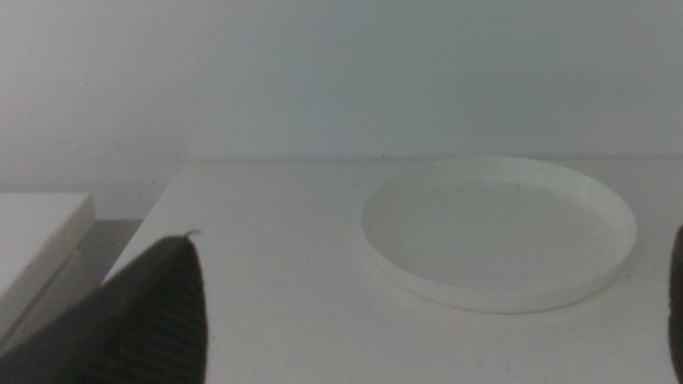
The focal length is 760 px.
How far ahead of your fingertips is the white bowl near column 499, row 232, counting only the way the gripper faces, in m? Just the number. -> 0.36
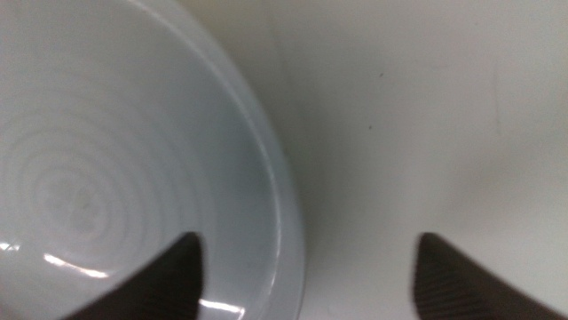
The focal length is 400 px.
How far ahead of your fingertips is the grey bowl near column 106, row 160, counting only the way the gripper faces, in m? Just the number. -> 0.04
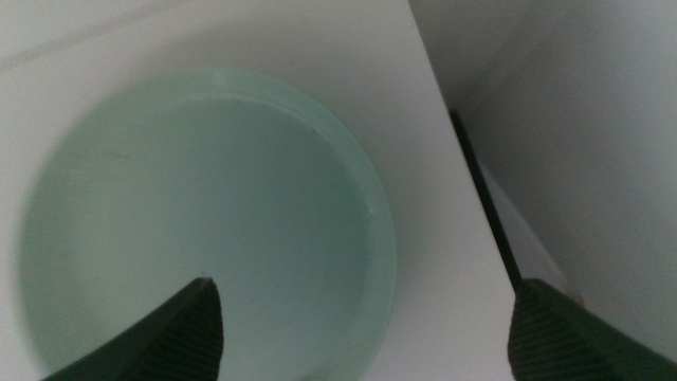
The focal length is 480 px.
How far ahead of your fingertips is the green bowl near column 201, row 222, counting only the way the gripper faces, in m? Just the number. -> 0.13
